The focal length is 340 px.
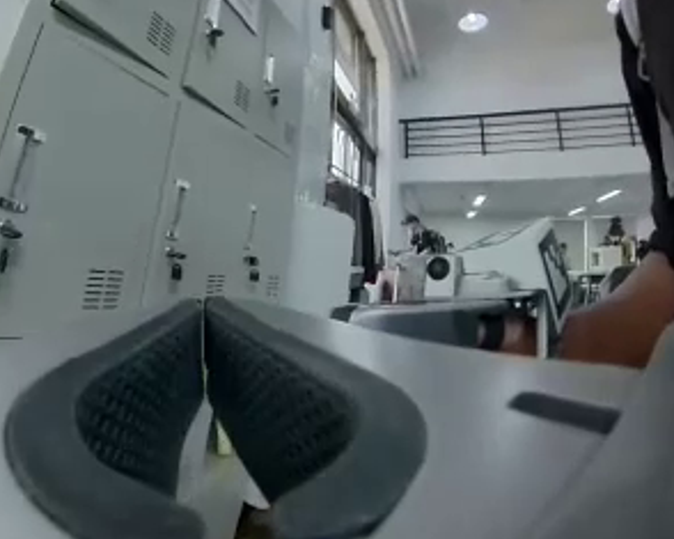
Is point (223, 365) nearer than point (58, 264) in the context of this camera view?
Yes

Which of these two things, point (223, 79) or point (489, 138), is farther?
point (489, 138)

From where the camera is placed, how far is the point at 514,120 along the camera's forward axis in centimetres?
680.6

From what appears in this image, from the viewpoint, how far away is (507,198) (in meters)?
7.265

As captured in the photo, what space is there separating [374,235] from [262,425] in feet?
10.088

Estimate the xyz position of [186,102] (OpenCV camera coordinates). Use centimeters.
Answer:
(-27.2, -30.8, 55.6)

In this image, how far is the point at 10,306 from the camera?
31.7 cm

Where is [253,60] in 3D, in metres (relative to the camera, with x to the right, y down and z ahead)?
(-0.188, -0.524, 0.759)

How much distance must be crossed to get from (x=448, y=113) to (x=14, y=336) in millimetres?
7758

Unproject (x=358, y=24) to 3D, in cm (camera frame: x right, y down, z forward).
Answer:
(64.9, -400.9, 507.3)

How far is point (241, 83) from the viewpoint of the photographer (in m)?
0.719

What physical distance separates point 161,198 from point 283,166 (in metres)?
0.514

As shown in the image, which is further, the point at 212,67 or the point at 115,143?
the point at 212,67

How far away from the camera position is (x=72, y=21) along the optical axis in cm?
29.0

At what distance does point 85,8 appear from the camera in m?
0.289

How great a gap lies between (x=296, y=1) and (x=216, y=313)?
2.723 metres

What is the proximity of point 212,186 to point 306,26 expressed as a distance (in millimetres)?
2245

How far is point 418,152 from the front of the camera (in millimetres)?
7406

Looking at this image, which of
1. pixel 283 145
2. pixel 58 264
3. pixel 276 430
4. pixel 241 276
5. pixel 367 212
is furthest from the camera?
pixel 367 212

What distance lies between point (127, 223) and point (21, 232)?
0.592 feet

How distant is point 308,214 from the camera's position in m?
1.223

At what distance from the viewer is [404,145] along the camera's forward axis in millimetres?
7450

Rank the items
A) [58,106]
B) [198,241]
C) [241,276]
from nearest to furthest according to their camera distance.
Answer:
[58,106] → [198,241] → [241,276]
